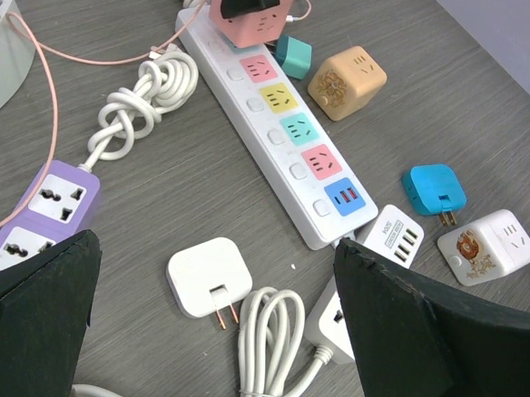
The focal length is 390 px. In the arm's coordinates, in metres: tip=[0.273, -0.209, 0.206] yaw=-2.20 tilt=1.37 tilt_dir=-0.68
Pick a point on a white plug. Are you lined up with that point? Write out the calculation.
White plug: at (207, 273)
Spot straight below the gripper: (160, 330)
Error right in the image ≈ 0.033 m
Error up in the image ≈ 0.045 m
Image right, in the arm's axes = (cos(yaw), sin(yaw)) = (cos(-2.20), sin(-2.20)) = (-0.589, -0.808)
Image up, in the arm's axes = (-sin(yaw), cos(yaw)) = (0.808, -0.589)
Move = error right * image right + error up * image up = 0.033 * (-0.589, -0.808) + 0.045 * (0.808, -0.589) = (0.017, -0.053) m
Target = tip + move = (0.273, -0.209) + (0.017, -0.053) = (0.290, -0.262) m
Distance to move = sqrt(0.017^2 + (-0.053)^2) = 0.056 m
Lined up (within 0.02 m)? 0.056 >= 0.02, so no
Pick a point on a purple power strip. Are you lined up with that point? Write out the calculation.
Purple power strip: at (44, 224)
Spot straight below the gripper: (160, 330)
Error right in the image ≈ -0.097 m
Error up in the image ≈ 0.068 m
Image right, in the arm's axes = (cos(yaw), sin(yaw)) = (cos(-2.20), sin(-2.20)) = (-0.589, -0.808)
Image up, in the arm's axes = (-sin(yaw), cos(yaw)) = (0.808, -0.589)
Move = error right * image right + error up * image up = -0.097 * (-0.589, -0.808) + 0.068 * (0.808, -0.589) = (0.112, 0.038) m
Target = tip + move = (0.273, -0.209) + (0.112, 0.038) = (0.385, -0.171) m
Distance to move = sqrt(0.112^2 + 0.038^2) = 0.118 m
Lined up (within 0.02 m)? 0.118 >= 0.02, so no
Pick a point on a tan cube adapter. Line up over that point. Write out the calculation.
Tan cube adapter: at (348, 79)
Spot straight below the gripper: (160, 330)
Error right in the image ≈ 0.174 m
Error up in the image ≈ 0.253 m
Image right, in the arm's axes = (cos(yaw), sin(yaw)) = (cos(-2.20), sin(-2.20)) = (-0.589, -0.808)
Image up, in the arm's axes = (-sin(yaw), cos(yaw)) = (0.808, -0.589)
Move = error right * image right + error up * image up = 0.174 * (-0.589, -0.808) + 0.253 * (0.808, -0.589) = (0.102, -0.290) m
Target = tip + move = (0.273, -0.209) + (0.102, -0.290) = (0.375, -0.499) m
Distance to move = sqrt(0.102^2 + (-0.290)^2) = 0.307 m
Lined up to begin with (within 0.02 m)? 0.307 >= 0.02, so no
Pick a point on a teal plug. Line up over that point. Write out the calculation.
Teal plug: at (293, 51)
Spot straight below the gripper: (160, 330)
Error right in the image ≈ 0.128 m
Error up in the image ≈ 0.312 m
Image right, in the arm's axes = (cos(yaw), sin(yaw)) = (cos(-2.20), sin(-2.20)) = (-0.589, -0.808)
Image up, in the arm's axes = (-sin(yaw), cos(yaw)) = (0.808, -0.589)
Move = error right * image right + error up * image up = 0.128 * (-0.589, -0.808) + 0.312 * (0.808, -0.589) = (0.177, -0.287) m
Target = tip + move = (0.273, -0.209) + (0.177, -0.287) = (0.450, -0.496) m
Distance to move = sqrt(0.177^2 + (-0.287)^2) = 0.337 m
Lined up to begin with (within 0.02 m)? 0.337 >= 0.02, so no
